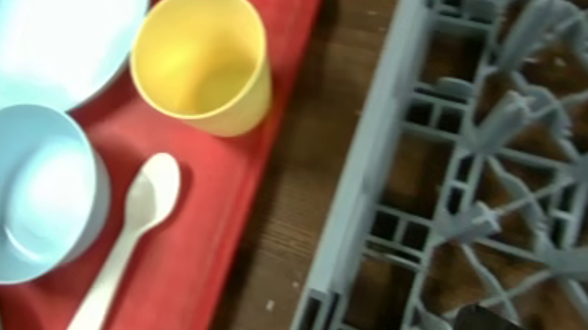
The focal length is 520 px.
depth from camera for pixel (551, 259)
1. 30.5 inches
2. 11.7 inches
3. 7.2 inches
4. 18.9 inches
2
depth from camera for pixel (471, 153)
1. 5.8 inches
2. 12.4 inches
2
depth from camera for pixel (16, 317)
1. 2.1 inches
2. 13.4 inches
3. 7.2 inches
4. 3.9 inches
2
depth from camera for pixel (564, 210)
1. 12.1 inches
2. 20.5 inches
1
depth from camera for pixel (409, 185)
1. 46.3 inches
2. 88.0 inches
3. 24.4 inches
4. 12.8 inches
4
depth from camera for pixel (81, 61)
1. 7.7 inches
2. 14.6 inches
2
What's the depth of pixel (194, 203) in this frame?
1. 13.4 inches
2. 29.5 inches
3. 6.1 inches
4. 64.8 inches
1
Please estimate how far pixel (564, 210) lies from pixel (16, 317).
1. 9.2 inches
2. 13.6 inches
3. 20.0 inches
2
